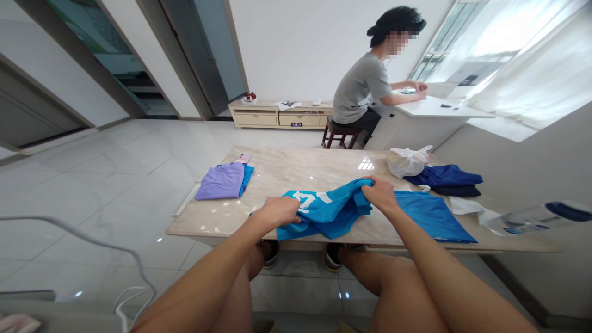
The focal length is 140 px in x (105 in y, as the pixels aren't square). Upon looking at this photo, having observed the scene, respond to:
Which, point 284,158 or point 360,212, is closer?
point 360,212

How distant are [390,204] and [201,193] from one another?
2.283 ft

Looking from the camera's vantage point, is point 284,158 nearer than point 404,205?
No

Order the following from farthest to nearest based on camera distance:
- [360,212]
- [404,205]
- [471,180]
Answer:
[471,180], [404,205], [360,212]

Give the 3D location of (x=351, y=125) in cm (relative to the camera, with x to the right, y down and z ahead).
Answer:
(54.3, -52.0, 135.3)

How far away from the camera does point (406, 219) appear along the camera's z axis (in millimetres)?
309

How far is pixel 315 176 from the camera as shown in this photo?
29.13 inches

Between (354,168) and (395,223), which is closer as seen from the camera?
(395,223)

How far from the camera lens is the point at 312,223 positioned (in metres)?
0.512

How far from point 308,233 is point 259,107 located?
201.2 cm

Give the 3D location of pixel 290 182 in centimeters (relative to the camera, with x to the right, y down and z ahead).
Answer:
(-1.4, 10.1, 69.5)

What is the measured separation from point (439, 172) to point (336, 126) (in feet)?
3.133

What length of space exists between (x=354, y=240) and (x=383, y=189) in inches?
10.94

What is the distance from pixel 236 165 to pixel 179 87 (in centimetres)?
248.3

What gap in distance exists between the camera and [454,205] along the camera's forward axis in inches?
23.83

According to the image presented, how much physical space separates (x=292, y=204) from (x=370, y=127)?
1.375 metres

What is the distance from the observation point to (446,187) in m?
0.661

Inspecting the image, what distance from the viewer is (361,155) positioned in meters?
0.908

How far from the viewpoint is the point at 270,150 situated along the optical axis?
0.958 metres

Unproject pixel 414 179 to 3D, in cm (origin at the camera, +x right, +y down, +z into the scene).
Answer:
(60.4, 8.2, 71.7)

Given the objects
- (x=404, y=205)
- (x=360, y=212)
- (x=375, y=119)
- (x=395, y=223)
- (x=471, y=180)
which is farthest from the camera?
(x=375, y=119)

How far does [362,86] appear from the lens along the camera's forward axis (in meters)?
1.000

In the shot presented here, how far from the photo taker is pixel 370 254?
0.445m
